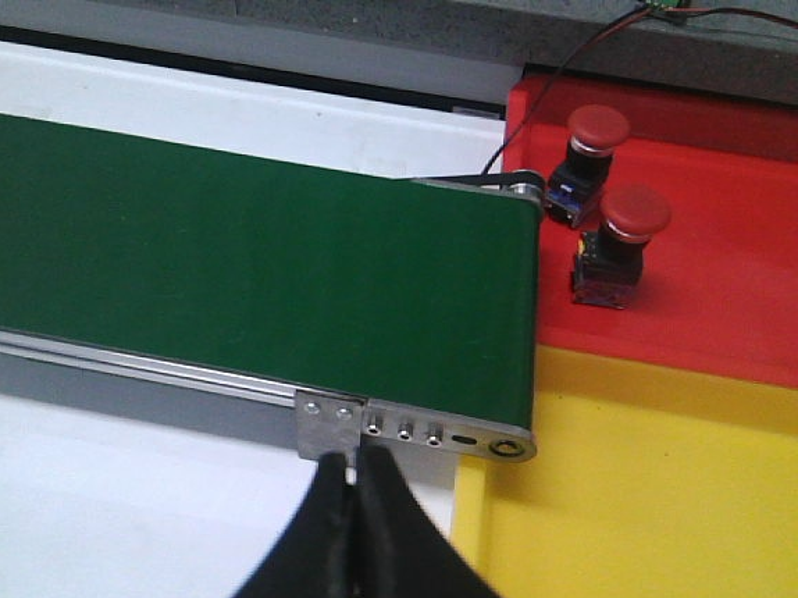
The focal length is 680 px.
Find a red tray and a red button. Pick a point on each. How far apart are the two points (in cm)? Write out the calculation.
Red tray: pixel (712, 309), depth ≈ 44.5 cm
Red button: pixel (598, 125), depth ≈ 43.0 cm
Difference in the image plane ≈ 13.9 cm
Depth difference = 44.5 − 43.0 = 1.5 cm
Total distance = √(difference in the image plane² + depth difference²) = √(13.9² + 1.5²) = 14.0 cm
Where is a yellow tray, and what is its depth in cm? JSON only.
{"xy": [641, 541], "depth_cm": 35.3}
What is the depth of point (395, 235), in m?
0.379
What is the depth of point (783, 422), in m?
0.386
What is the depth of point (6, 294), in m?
0.345
